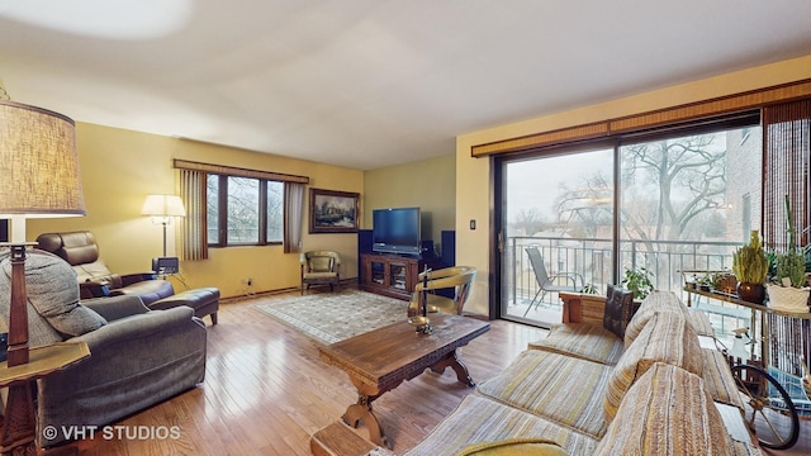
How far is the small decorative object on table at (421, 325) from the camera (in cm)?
206.2
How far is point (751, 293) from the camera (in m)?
1.76
